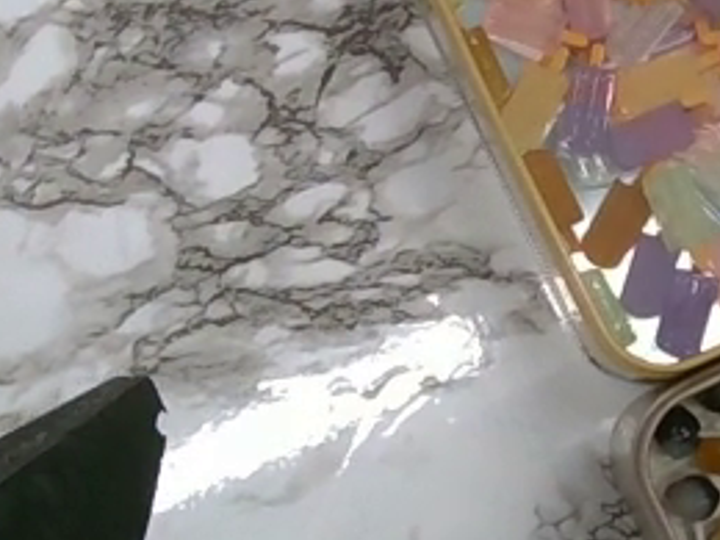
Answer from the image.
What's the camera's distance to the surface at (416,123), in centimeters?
35.5 cm
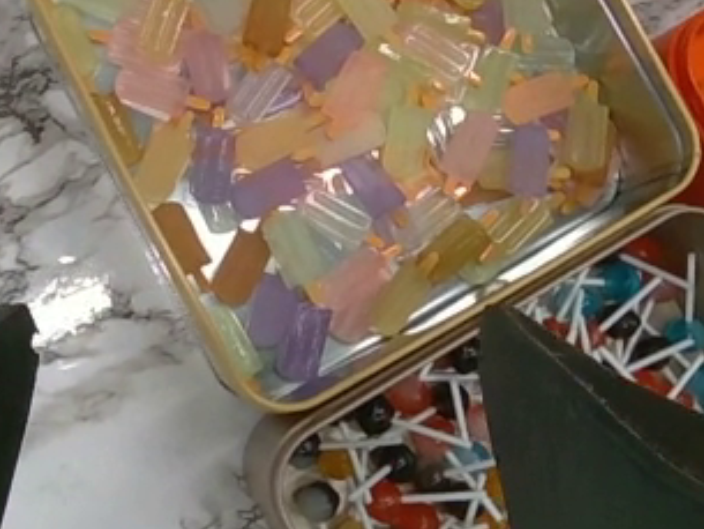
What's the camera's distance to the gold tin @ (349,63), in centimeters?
33.3 cm
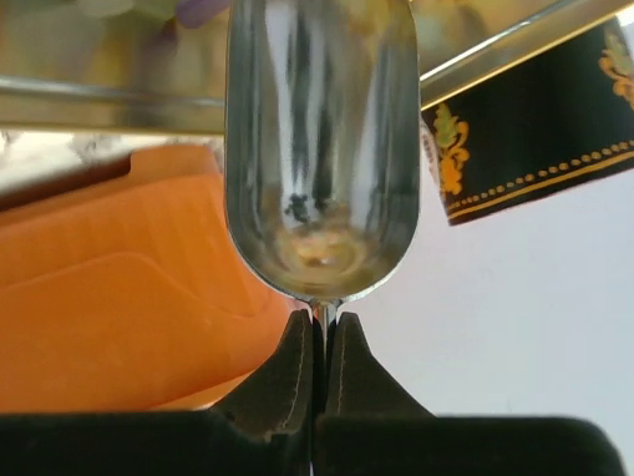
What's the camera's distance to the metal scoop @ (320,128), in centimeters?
12.5 cm
